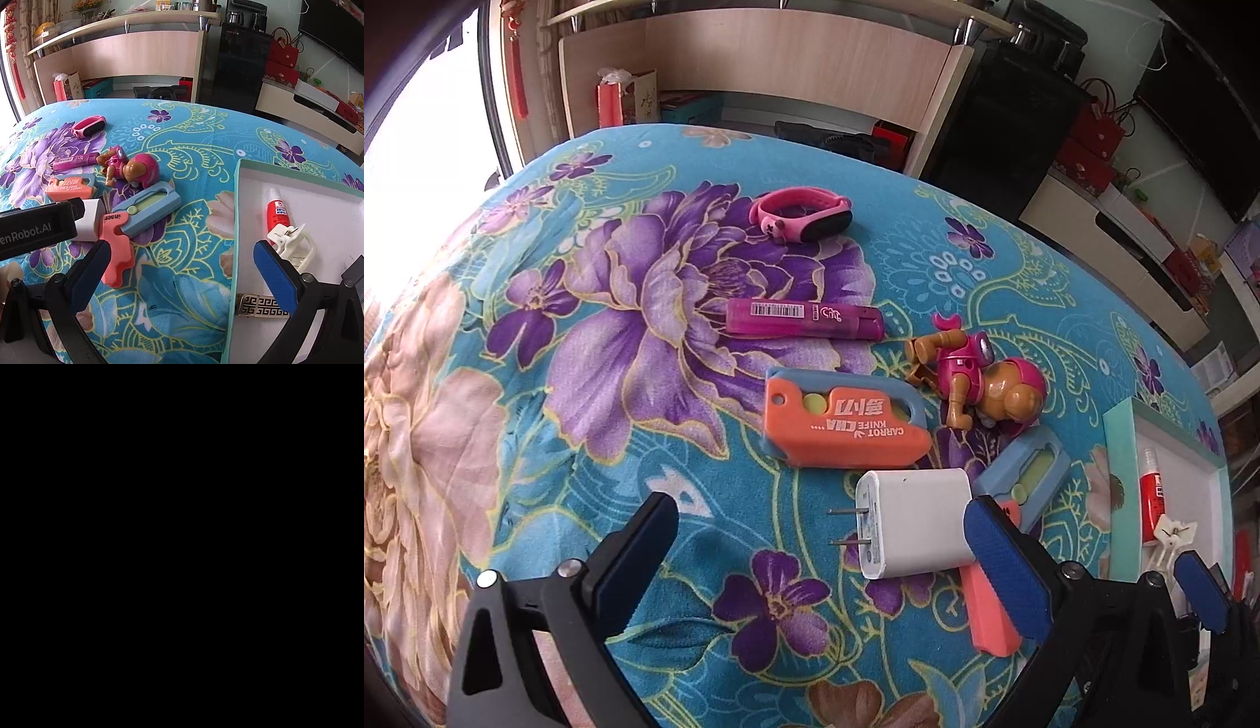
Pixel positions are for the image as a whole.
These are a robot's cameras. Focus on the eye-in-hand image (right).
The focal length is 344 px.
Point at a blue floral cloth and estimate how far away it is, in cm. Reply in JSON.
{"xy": [532, 448], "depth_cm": 11.6}
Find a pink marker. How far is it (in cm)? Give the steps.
Pixel: (804, 318)
Edges: (725, 316), (884, 327)
Span in pixels = sqrt((884 - 725)^2 + (327 - 316)^2) = 159 px
True span ≈ 8.1 cm
Depth = focal length * true span / span in pixels = 344 * 8.1 / 159 = 17.5 cm
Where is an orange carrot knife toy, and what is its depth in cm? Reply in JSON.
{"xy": [840, 426], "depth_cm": 13.3}
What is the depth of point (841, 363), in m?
0.17
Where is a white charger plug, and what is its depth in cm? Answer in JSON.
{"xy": [916, 524], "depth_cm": 11.5}
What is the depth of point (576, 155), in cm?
22.7
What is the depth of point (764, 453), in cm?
14.4
